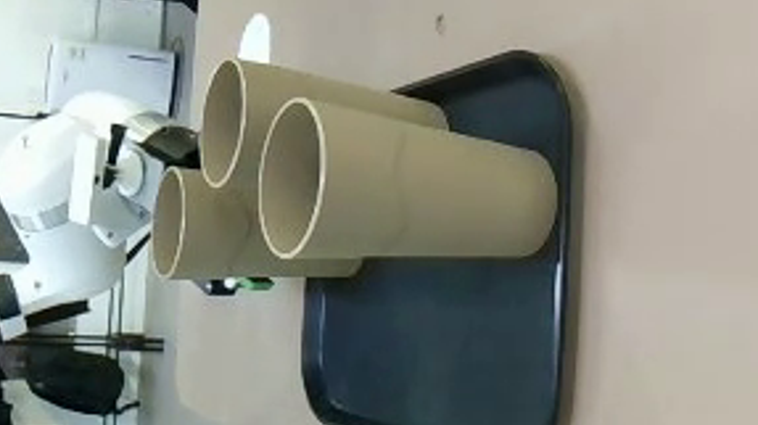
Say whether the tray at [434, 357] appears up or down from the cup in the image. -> down
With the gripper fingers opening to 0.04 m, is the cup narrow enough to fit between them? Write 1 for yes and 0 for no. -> 0
